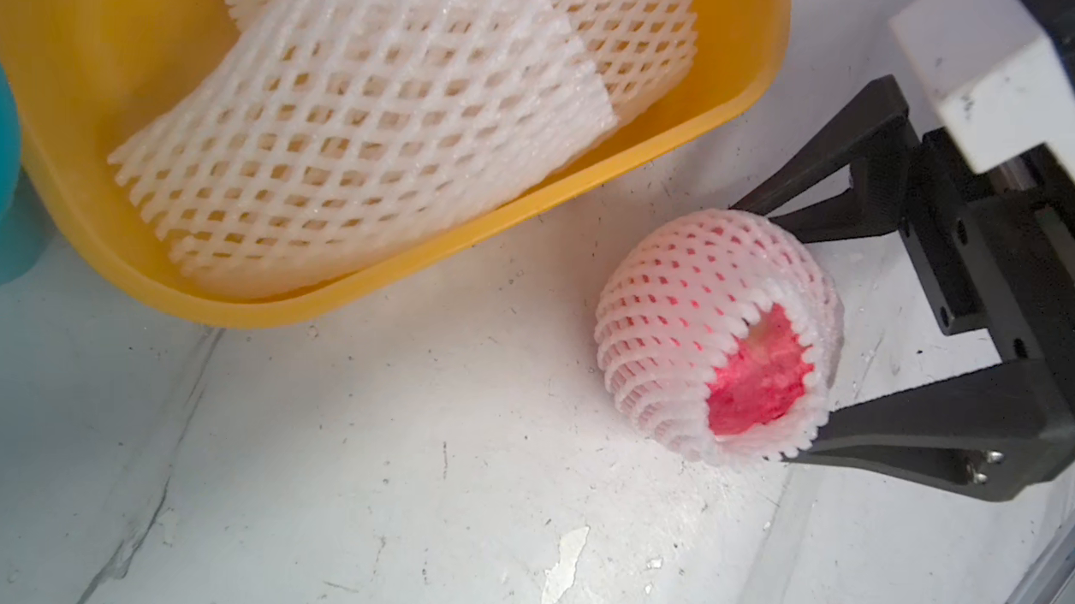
(1) What's the as-the-crow-flies distance from the yellow tray @ [722, 1] to the apple @ [758, 385] in centimetres? Just the number.
Solution: 14.7
(2) Would the apple go between two walls 1.1 cm apart? True or false?
Solution: false
(3) Actual length of the apple, please. (in centimetres) Just the number.
Solution: 4.1
(4) I'm trying to tell which is farther from the camera, the apple or the yellow tray.
Solution: yellow tray
